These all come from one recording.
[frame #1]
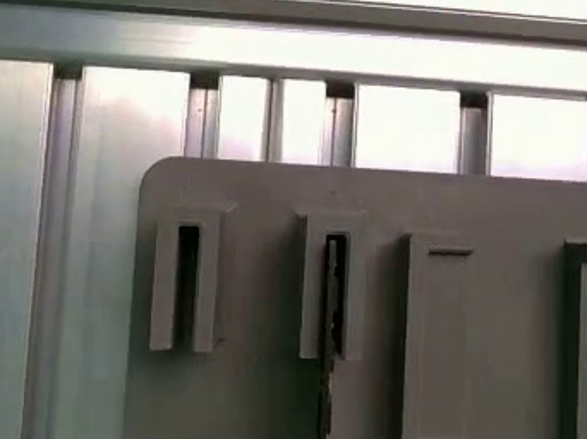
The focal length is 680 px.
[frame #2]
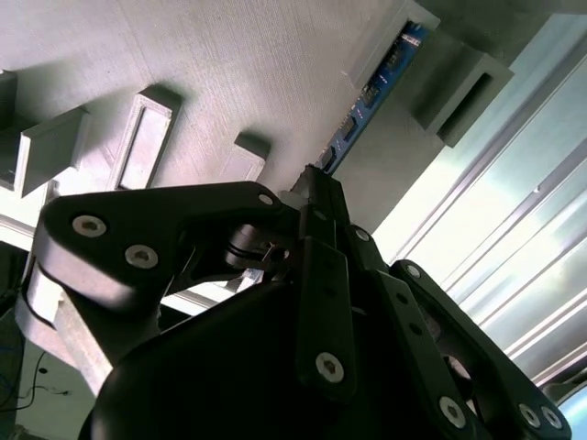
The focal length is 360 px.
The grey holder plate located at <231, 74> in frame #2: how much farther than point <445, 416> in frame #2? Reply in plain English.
It's 3.8 in farther away.

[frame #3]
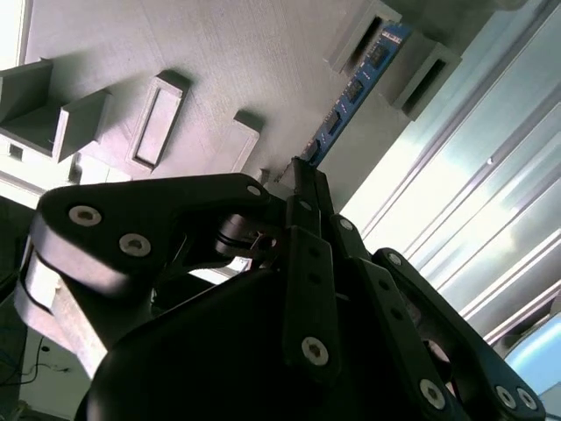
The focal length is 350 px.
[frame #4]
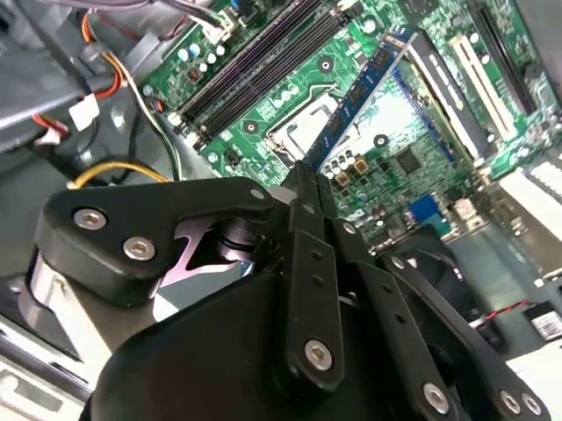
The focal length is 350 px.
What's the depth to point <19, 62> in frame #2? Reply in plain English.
It's about 6.5 in away.

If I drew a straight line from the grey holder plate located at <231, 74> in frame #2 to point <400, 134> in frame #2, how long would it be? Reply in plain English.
Estimated: 3.3 in.

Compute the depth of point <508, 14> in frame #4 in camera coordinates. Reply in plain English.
The depth is 9.2 in.

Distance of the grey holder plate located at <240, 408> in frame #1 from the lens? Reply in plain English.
Close to 7.4 in.

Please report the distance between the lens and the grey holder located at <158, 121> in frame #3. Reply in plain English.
Somewhere near 7.8 in.

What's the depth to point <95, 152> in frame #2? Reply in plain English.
About 7.3 in.

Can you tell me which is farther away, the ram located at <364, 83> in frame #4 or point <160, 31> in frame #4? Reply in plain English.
Point <160, 31> in frame #4, by depth.

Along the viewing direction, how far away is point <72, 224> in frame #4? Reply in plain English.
It's 2.8 in away.

